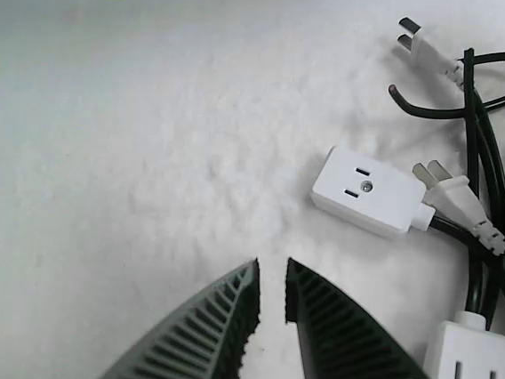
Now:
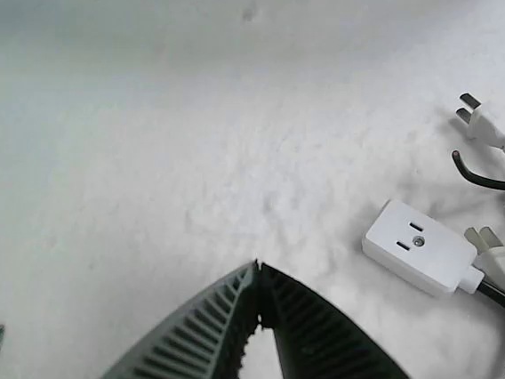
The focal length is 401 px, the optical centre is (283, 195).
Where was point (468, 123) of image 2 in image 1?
[410, 50]
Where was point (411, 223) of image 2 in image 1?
[357, 169]
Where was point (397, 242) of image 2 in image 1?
[346, 190]
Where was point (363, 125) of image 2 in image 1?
[301, 70]
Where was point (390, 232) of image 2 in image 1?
[337, 182]
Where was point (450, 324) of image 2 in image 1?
[407, 263]
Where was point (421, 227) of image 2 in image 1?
[368, 171]
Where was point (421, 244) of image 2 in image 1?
[370, 188]
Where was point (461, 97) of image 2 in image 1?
[401, 22]
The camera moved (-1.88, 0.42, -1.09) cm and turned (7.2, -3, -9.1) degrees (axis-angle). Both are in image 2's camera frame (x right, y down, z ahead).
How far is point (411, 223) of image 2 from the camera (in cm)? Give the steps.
Same point in image 1: (357, 169)
Lens distortion: small
With the camera's turn undone = (357, 169) rotated by (-7.2, 3, 9.1) degrees = (378, 233)
Shift in x = 378 - 411 = -33 px
Pixels from centre = 378 - 283 = 95 px
Depth = (focal length · move right - pixels from centre · move ahead) / shift = (401 · (-1.88) - 95 · (-1.09)) / (-33) = (-753.88 - (-103.55)) / (-33) = -650.33 / (-33) = 19.7 cm
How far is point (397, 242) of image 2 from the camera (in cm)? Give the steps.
Same point in image 1: (346, 190)
Lens distortion: small
With the camera's turn undone = (346, 190) rotated by (-7.2, 3, 9.1) degrees = (364, 253)
Shift in x = 364 - 397 = -33 px
Pixels from centre = 364 - 283 = 81 px
Depth = (focal length · move right - pixels from centre · move ahead) / shift = (401 · (-1.88) - 81 · (-1.09)) / (-33) = (-753.88 - (-88.29)) / (-33) = -665.59 / (-33) = 20.2 cm
